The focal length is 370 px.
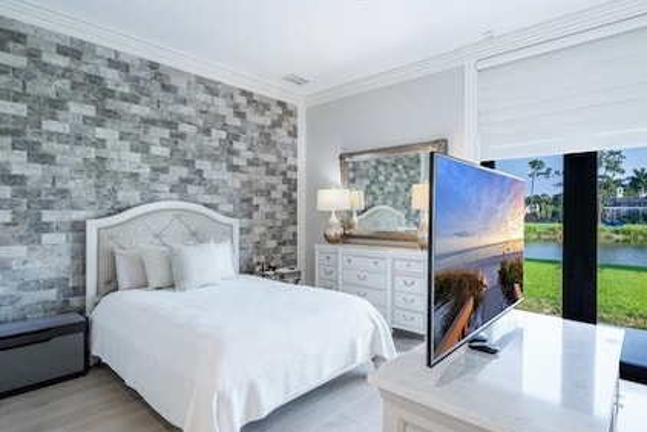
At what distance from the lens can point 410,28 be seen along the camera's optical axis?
310cm

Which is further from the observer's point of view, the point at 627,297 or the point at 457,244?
the point at 627,297

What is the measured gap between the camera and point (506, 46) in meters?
3.20

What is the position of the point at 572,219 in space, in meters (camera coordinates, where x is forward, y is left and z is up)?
(2.98, -2.01, -0.03)

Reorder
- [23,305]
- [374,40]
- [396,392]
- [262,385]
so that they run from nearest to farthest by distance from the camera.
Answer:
1. [396,392]
2. [262,385]
3. [23,305]
4. [374,40]

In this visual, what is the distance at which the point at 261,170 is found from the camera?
14.6ft

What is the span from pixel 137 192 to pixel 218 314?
1.74 metres

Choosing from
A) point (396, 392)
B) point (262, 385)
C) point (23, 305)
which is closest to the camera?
point (396, 392)

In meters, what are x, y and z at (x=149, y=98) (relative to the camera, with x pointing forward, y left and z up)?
(3.49, 1.60, 1.08)

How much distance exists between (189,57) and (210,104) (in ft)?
1.58

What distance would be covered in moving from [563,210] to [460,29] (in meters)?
1.72

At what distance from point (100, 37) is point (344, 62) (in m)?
2.17

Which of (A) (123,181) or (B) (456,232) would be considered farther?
(A) (123,181)

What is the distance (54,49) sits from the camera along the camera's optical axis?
2.96m

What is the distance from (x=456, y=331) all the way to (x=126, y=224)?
9.85ft

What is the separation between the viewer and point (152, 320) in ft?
7.69

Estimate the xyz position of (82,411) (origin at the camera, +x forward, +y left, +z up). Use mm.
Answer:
(2367, 1499, -1217)

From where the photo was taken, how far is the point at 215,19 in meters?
3.00

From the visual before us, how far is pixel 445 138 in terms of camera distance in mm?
3640

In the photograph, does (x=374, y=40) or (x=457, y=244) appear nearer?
(x=457, y=244)

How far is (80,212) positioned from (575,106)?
4.04 m

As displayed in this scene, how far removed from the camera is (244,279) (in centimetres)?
344

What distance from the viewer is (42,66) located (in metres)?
2.91
